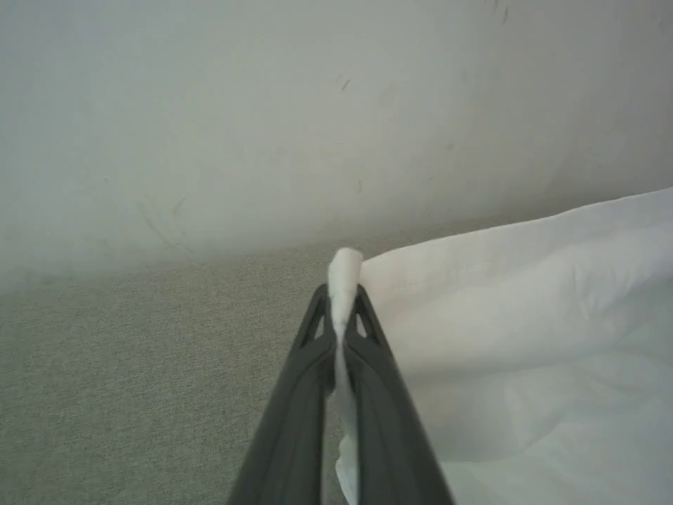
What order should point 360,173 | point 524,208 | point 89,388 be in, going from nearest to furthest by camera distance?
point 89,388
point 360,173
point 524,208

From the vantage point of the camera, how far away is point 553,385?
0.659 feet

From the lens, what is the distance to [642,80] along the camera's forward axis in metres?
0.420

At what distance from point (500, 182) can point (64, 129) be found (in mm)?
521

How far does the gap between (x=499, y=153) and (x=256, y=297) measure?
0.370 meters

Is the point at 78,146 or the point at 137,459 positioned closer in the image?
the point at 137,459

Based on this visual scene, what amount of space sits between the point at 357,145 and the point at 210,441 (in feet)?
1.051

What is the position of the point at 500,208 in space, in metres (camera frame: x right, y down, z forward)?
(0.255, -0.068, 0.528)

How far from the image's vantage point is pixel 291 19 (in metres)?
0.299

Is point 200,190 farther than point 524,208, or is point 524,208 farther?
point 524,208

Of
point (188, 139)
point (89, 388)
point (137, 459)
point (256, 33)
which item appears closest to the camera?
point (137, 459)

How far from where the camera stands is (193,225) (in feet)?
1.397

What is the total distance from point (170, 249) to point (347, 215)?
0.230 meters

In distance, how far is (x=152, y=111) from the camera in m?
0.328

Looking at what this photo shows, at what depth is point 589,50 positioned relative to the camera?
1.235 ft

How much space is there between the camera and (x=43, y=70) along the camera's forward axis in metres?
0.284

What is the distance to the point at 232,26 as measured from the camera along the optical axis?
29.4cm

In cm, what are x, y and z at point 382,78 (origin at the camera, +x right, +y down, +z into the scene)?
(4.7, -18.1, 35.2)

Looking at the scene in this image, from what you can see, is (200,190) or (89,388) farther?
(200,190)

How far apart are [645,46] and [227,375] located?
587 millimetres

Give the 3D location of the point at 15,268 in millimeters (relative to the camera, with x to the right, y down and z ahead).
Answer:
(-382, 20, 410)

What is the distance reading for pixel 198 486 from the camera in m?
0.187

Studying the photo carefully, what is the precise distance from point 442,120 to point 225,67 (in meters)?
0.245
